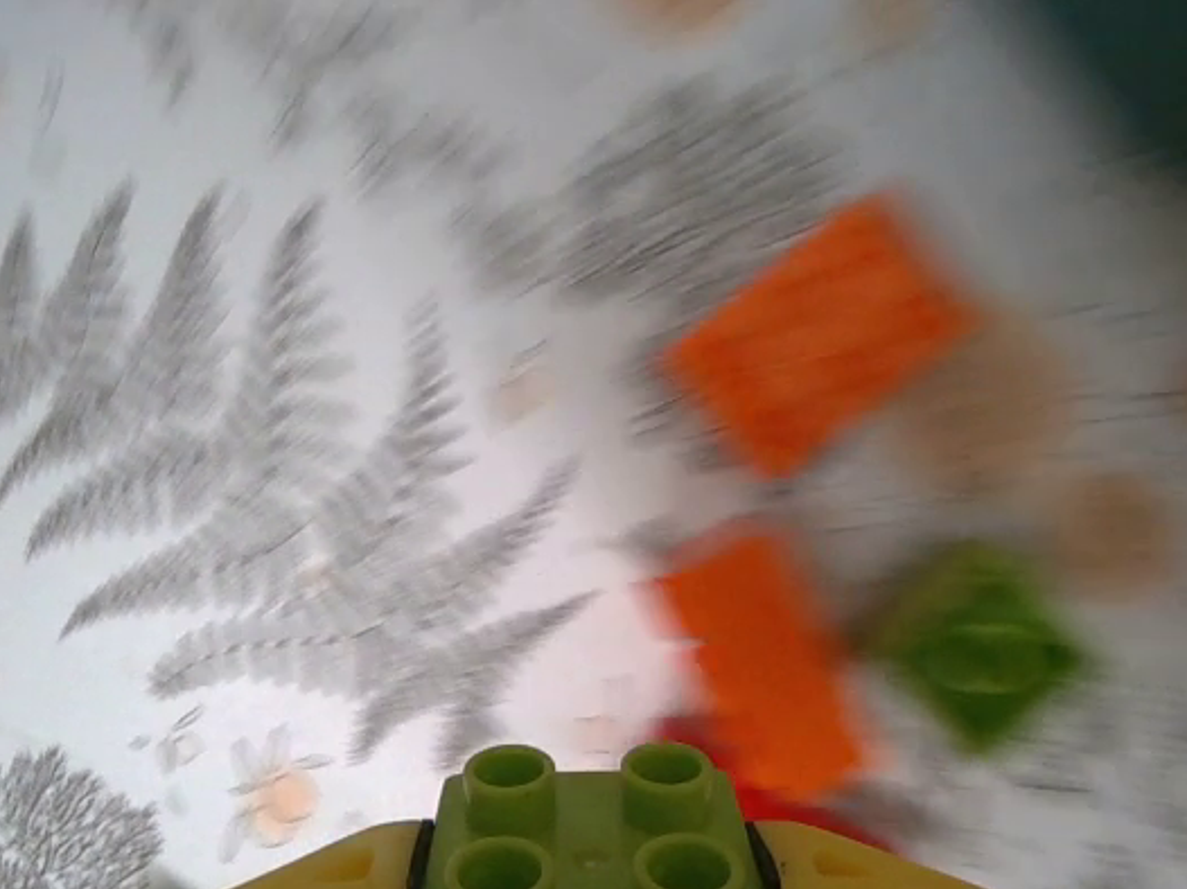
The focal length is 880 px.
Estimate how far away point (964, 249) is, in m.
0.178
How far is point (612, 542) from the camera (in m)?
0.184
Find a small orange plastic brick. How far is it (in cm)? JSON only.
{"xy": [851, 312], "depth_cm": 16.0}
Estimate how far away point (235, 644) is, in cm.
18.5
